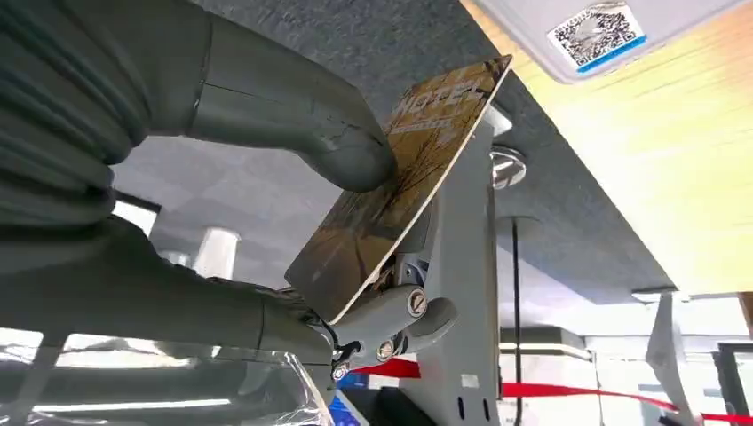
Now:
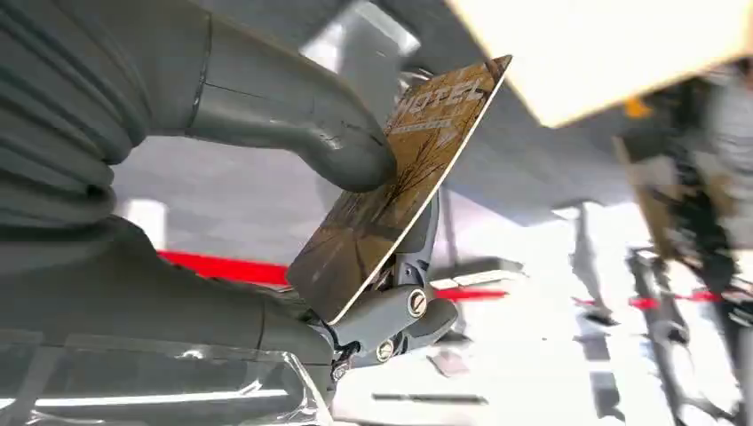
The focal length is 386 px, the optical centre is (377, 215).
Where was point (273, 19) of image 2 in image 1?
[373, 94]
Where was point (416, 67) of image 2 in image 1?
[505, 146]
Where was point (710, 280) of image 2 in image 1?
out of view
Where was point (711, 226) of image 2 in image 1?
out of view
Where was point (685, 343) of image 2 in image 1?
out of view
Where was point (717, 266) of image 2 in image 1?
out of view
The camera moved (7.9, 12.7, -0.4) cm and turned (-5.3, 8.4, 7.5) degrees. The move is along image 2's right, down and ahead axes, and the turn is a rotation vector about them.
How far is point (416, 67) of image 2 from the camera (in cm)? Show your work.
Same point in image 1: (505, 146)
Lens distortion: small
With the camera's turn undone = (505, 146) rotated by (5.3, -8.4, -7.5) degrees = (435, 99)
Shift in y = 99 - 67 = 32 px
Pixels from centre = 99 - 215 = -116 px
Depth = (focal length * move down - pixels from centre * move ahead) / shift = (386 * 12.7 - (-116) * (-0.4)) / 32 = (4902.2 - 46.4) / 32 = 4855.8 / 32 = 151.7 cm
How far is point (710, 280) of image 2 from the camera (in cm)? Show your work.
Same point in image 1: out of view, so can't triangulate
Depth ~ 137.1 cm
